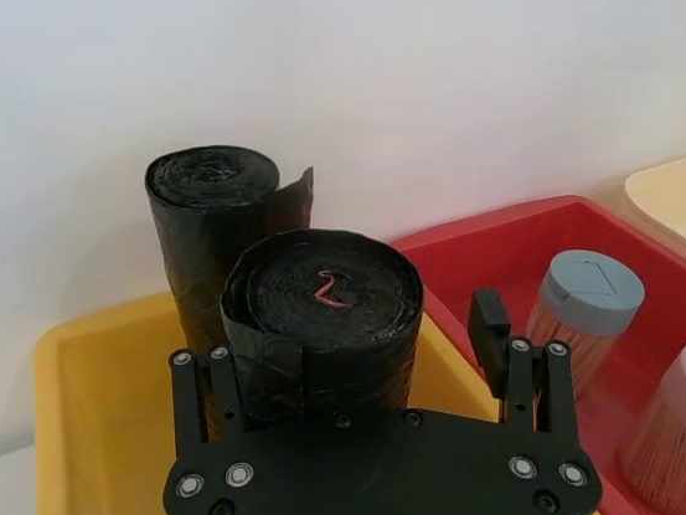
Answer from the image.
> Is it the case that the spot at pixel x=488, y=259 is closer to the camera than the spot at pixel x=561, y=432?
no
> What's the distance from my viewpoint to the spot at pixel x=68, y=236 in centimeters?
about 23.1 cm
> Could you work out the distance between the spot at pixel x=272, y=190 and the spot at pixel x=488, y=259 in centimeters?
about 22.7 cm
> Which one's nearer, the spot at pixel x=0, y=163 or the spot at pixel x=527, y=334?
the spot at pixel x=0, y=163
> Which of the spot at pixel x=272, y=190 or the spot at pixel x=235, y=467 is the shorter distance from the camera?
the spot at pixel x=235, y=467
> How long would a straight line from the spot at pixel x=68, y=236 to the spot at pixel x=561, y=432 be in centimeters?
about 22.1 cm
> What distance separates the spot at pixel x=235, y=467 from the spot at pixel x=0, y=163 in centimeters?
about 17.1 cm
